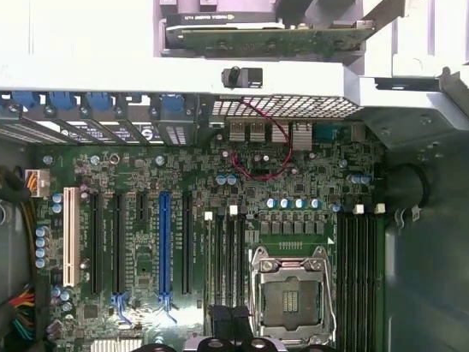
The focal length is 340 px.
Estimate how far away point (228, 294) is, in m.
0.312
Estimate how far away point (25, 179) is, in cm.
29.6
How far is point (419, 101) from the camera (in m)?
0.183
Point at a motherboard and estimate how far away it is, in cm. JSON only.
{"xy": [151, 232], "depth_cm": 31.0}
